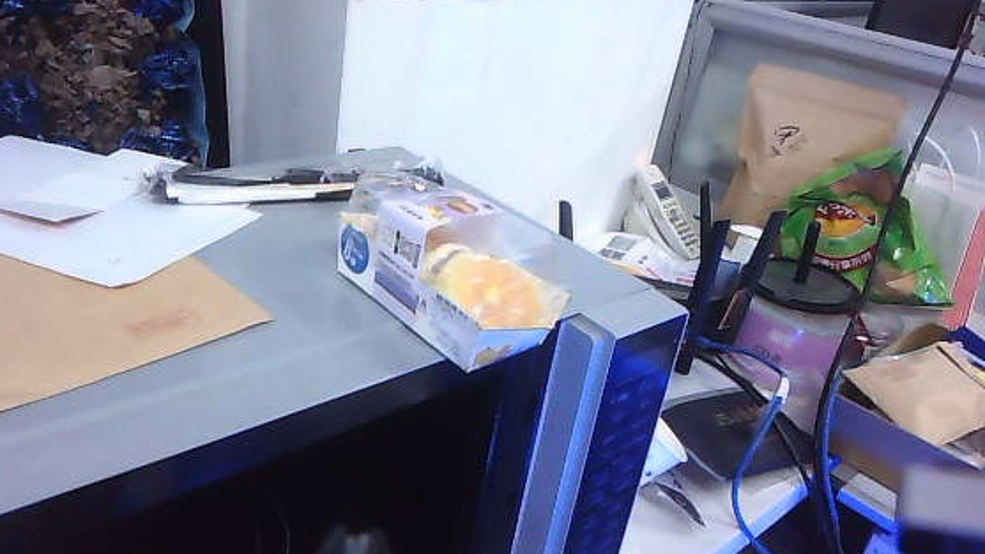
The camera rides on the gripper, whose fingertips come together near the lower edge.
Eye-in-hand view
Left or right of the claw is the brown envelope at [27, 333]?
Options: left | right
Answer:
left
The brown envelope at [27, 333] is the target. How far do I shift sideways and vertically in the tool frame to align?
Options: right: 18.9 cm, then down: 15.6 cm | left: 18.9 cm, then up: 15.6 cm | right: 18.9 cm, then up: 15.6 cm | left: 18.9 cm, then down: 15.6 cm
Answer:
left: 18.9 cm, then down: 15.6 cm
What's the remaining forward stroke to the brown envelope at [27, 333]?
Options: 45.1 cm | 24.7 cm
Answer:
24.7 cm
